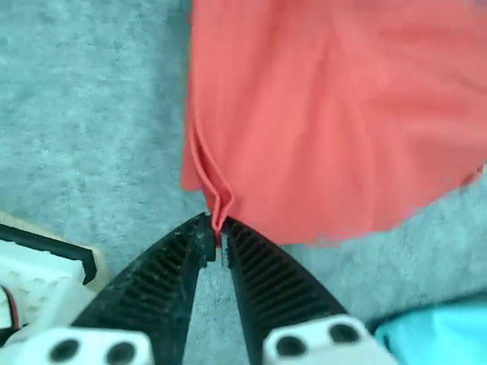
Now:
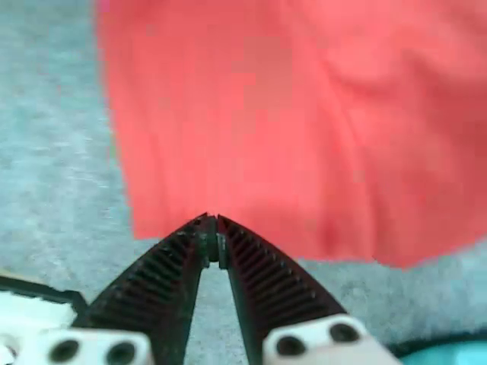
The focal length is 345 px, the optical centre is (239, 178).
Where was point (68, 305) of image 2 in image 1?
[80, 262]
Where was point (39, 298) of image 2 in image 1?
[48, 252]
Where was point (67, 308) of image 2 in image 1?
[78, 264]
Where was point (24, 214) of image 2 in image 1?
[66, 148]
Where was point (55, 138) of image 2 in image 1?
[127, 71]
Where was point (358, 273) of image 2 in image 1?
[359, 241]
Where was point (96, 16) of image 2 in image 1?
out of view
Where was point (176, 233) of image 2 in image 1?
on the gripper
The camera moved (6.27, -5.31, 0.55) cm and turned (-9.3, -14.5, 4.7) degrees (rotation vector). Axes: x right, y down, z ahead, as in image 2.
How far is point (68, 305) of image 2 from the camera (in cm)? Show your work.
In image 1: (80, 262)
Lens distortion: small
Corrected for the turn = (80, 262) rotated by (9.3, 14.5, -4.7) degrees = (184, 208)
Shift in x = 184 − 68 = 116 px
Pixels from centre = 184 − 239 = -55 px
Depth = (focal length × move right − pixels from centre × move ahead) ÷ shift = (345 × 6.27 − (-55) × 0.55) ÷ 116 = (2163.15 − (-30.25)) ÷ 116 = 2193.4 ÷ 116 = 18.9 cm
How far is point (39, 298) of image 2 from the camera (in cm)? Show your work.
In image 1: (48, 252)
Lens distortion: small
Corrected for the turn = (48, 252) rotated by (9.3, 14.5, -4.7) degrees = (156, 201)
Shift in x = 156 − 39 = 117 px
Pixels from centre = 156 − 239 = -83 px
Depth = (focal length × move right − pixels from centre × move ahead) ÷ shift = (345 × 6.27 − (-83) × 0.55) ÷ 117 = (2163.15 − (-45.65)) ÷ 117 = 2208.8 ÷ 117 = 18.9 cm
